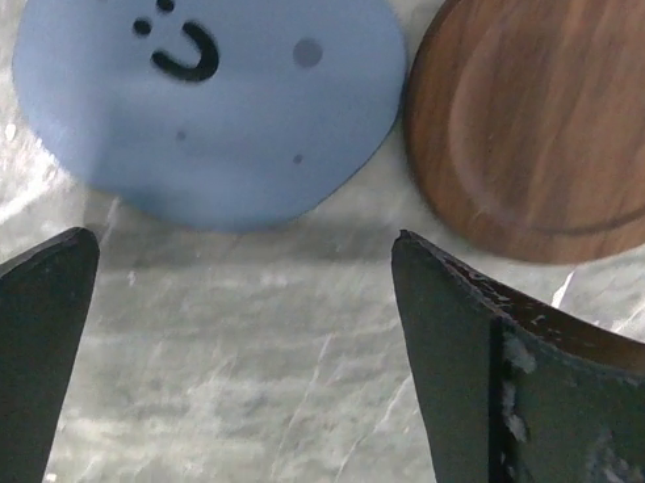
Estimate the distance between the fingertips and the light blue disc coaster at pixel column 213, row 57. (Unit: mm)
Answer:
About 48 mm
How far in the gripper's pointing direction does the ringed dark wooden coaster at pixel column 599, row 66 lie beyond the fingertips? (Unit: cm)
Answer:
About 2.2 cm
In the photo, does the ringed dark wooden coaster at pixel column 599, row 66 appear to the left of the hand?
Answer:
No
